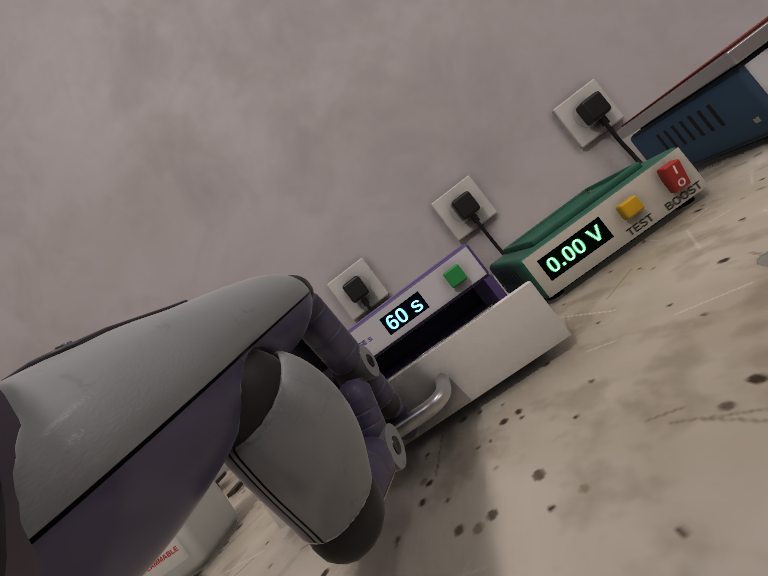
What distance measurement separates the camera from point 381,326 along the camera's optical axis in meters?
0.282

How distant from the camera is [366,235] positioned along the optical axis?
1.868 feet

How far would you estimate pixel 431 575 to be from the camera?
0.104 metres

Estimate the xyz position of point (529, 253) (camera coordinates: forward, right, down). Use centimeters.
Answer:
(24.9, 11.8, -2.8)

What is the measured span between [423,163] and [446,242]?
0.490ft

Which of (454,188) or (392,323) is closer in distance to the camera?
(392,323)

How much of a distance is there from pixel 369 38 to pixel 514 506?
0.702m

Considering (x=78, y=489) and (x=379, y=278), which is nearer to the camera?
(x=78, y=489)

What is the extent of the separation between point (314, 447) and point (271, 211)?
57.5 centimetres

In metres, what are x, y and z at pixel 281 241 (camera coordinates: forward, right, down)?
(0.584, -0.195, -0.088)

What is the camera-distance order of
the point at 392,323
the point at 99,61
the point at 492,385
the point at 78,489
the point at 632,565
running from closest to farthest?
the point at 78,489
the point at 632,565
the point at 492,385
the point at 392,323
the point at 99,61

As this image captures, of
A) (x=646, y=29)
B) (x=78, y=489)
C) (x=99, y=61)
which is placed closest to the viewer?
(x=78, y=489)

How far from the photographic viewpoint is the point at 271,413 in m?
0.073

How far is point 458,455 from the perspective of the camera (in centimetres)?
15.4

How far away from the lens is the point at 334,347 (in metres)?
0.141

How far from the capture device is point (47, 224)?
0.625m

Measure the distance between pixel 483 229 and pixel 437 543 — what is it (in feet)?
1.572

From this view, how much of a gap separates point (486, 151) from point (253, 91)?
45.0 centimetres

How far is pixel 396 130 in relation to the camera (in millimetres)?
560

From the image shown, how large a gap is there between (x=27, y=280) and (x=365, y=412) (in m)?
0.886

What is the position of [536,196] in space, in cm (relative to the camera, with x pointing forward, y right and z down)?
(54.2, 26.9, -16.2)

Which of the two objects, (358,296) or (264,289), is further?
(358,296)

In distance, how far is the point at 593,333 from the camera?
6.70 inches
